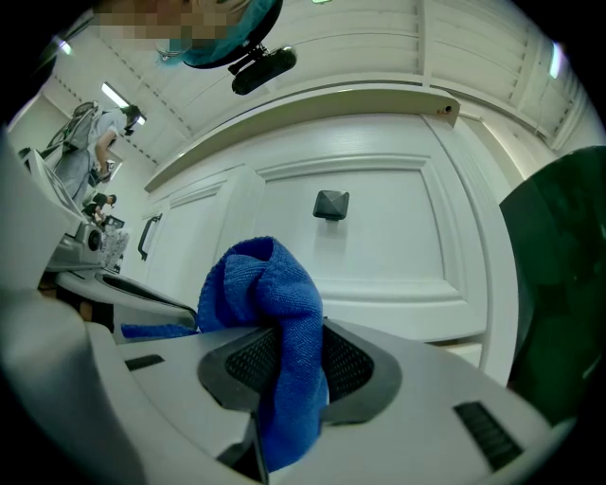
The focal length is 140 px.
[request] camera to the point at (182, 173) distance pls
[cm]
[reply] 32.1 centimeters.
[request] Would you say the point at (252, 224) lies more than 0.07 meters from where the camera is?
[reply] Yes.
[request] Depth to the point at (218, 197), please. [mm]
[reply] 201 millimeters.
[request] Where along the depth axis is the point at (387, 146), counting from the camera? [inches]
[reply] 5.6 inches.
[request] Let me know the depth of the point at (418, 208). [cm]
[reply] 11.6 centimeters.
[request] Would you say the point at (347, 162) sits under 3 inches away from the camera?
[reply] No.
